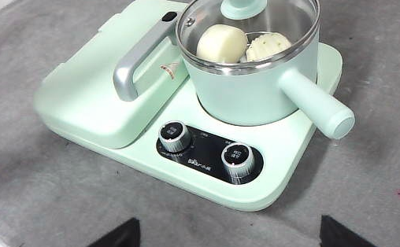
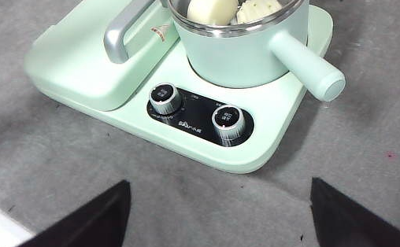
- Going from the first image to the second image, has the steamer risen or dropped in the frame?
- risen
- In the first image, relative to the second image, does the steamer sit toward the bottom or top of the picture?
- bottom
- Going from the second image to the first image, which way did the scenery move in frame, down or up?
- down
